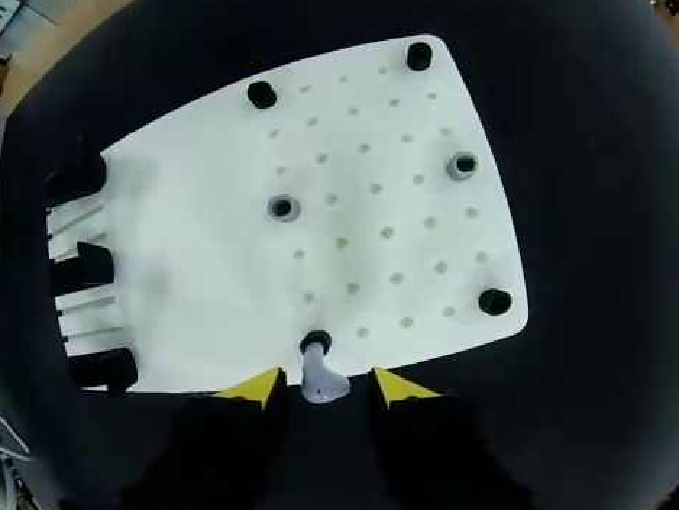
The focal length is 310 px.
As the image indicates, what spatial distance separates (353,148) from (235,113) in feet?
0.215

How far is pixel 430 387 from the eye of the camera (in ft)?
0.437

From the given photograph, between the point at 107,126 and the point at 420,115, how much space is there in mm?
209

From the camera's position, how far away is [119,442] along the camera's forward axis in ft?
0.508

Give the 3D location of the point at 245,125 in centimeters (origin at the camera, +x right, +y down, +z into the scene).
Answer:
(-4.7, -6.5, 13.9)

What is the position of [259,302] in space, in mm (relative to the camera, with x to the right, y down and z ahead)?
(-37, 22, 137)

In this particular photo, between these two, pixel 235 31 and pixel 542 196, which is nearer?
pixel 542 196

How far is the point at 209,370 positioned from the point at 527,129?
20.8cm

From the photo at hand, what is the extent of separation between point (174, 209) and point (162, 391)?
105mm

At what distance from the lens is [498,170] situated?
131 mm

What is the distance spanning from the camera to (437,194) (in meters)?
0.129

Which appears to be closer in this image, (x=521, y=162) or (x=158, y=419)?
(x=521, y=162)

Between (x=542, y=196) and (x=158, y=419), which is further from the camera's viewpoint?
(x=158, y=419)

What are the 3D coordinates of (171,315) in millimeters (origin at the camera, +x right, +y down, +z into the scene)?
(-88, 31, 142)

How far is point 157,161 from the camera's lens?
5.70 inches

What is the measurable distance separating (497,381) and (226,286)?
0.142 m

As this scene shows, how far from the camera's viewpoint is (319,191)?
5.30 inches

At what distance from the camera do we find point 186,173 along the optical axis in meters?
0.142

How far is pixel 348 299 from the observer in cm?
13.2

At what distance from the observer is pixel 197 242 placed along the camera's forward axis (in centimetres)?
14.1

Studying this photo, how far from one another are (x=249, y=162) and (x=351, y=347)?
0.322 ft
